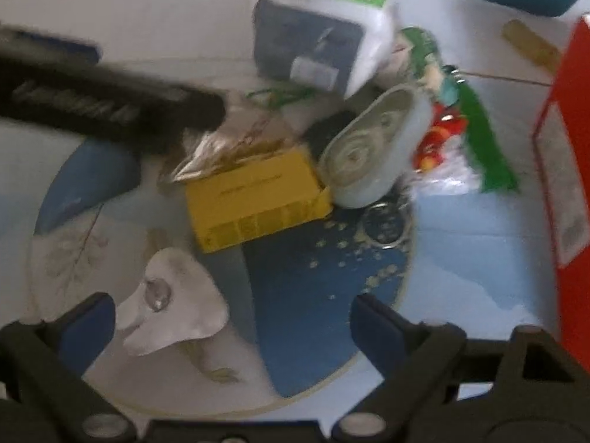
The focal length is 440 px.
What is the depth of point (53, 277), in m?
0.259
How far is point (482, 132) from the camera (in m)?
0.241
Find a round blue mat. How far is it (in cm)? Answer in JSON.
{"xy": [304, 296], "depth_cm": 22.9}
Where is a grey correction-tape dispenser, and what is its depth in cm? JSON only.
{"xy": [374, 144], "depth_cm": 23.7}
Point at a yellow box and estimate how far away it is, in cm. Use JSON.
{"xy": [260, 203], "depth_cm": 23.0}
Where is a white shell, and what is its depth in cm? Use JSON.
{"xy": [175, 308], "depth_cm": 20.9}
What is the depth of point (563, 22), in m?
0.332
